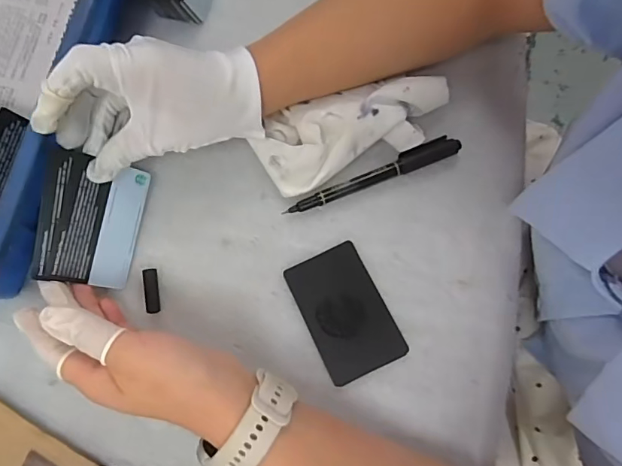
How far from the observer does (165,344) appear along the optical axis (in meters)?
0.24

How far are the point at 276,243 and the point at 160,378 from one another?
0.432 feet

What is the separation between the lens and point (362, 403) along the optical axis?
30.8 cm

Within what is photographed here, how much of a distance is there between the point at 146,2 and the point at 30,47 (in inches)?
3.86

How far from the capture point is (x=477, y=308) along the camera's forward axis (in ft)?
1.07

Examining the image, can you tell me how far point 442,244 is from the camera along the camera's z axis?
1.092 ft

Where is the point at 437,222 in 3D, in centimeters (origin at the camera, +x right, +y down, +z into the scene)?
(8.9, -0.8, 33.5)

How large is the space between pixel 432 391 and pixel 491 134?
18.9 cm

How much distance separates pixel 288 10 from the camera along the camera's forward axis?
364 mm

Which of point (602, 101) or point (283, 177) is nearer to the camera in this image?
point (602, 101)

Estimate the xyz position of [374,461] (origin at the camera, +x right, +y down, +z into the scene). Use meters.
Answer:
(0.035, 0.128, 0.262)

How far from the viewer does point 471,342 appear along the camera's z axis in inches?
12.66

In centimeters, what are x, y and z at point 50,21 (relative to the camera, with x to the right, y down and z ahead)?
(-20.7, -16.8, 34.9)

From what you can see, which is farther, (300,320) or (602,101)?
(300,320)

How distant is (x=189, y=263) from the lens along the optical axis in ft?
1.05

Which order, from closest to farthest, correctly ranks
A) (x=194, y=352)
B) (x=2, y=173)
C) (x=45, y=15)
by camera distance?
1. (x=194, y=352)
2. (x=2, y=173)
3. (x=45, y=15)

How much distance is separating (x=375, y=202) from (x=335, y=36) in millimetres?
116

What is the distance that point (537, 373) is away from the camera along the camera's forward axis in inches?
16.05

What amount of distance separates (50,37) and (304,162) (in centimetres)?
22.7

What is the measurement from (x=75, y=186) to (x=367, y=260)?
8.07 inches

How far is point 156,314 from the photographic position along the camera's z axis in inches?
12.18

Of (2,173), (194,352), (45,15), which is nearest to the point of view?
(194,352)
